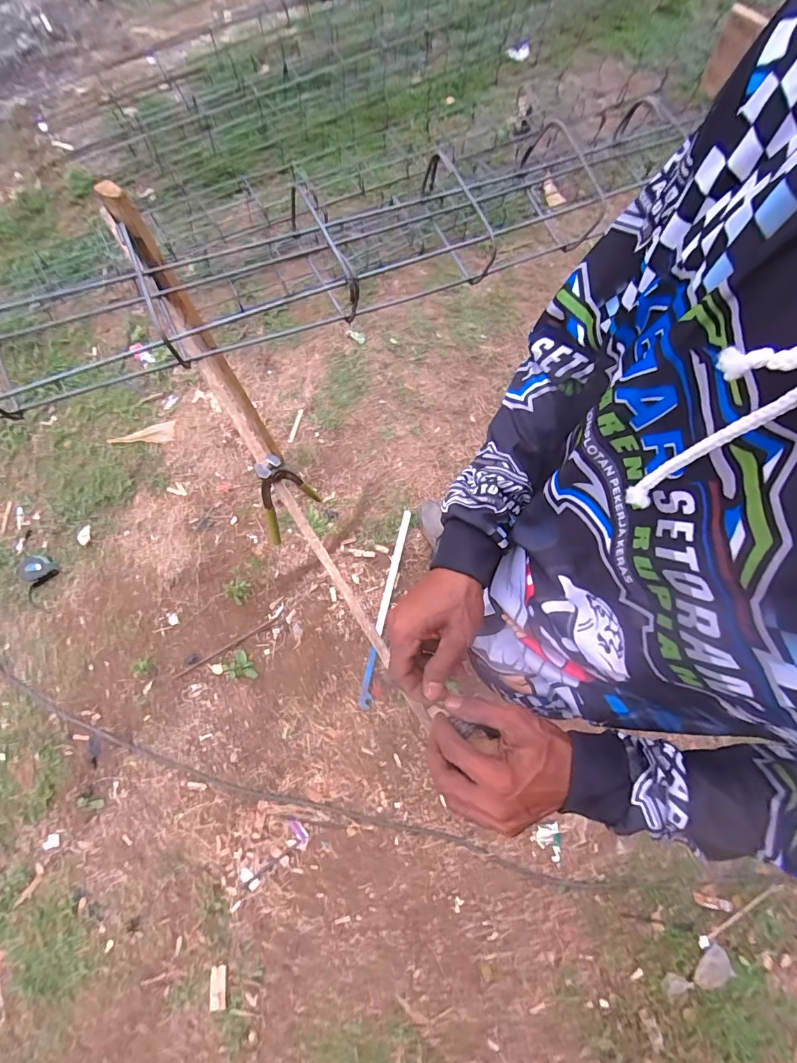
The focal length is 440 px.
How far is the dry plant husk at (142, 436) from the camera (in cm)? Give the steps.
Edge pixels: (107, 442), (176, 421)
Real size: about 25.5 cm
Apparent size = sqrt((176 - 107)^2 + (442 - 421)^2) = 72 px
Distance from the camera = focal length * real size / apparent size = 440 * 25.5 / 72 = 155.8 cm
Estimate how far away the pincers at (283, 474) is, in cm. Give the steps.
Edge pixels: (271, 456), (320, 503)
Real size: about 9.8 cm
Apparent size = sqrt((320 - 271)^2 + (503 - 456)^2) = 68 px
Distance from the camera = focal length * real size / apparent size = 440 * 9.8 / 68 = 63.4 cm
